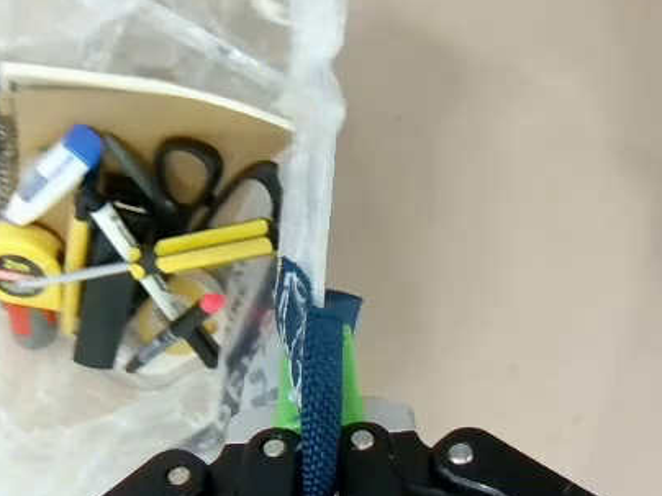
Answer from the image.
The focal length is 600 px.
Q: Tell me by how much point (515, 203) is farther from the camera than point (156, 473). Use millimetres. Number only.
A: 284
Q: Which sits closer to the camera, point (435, 464) or point (503, 298), in this frame?
A: point (435, 464)
Q: Point (582, 482) further away than point (384, 28)? (yes/no)
A: Yes
Q: At what distance from the camera does point (490, 231) appear? Use millimetres. Number only.
A: 380
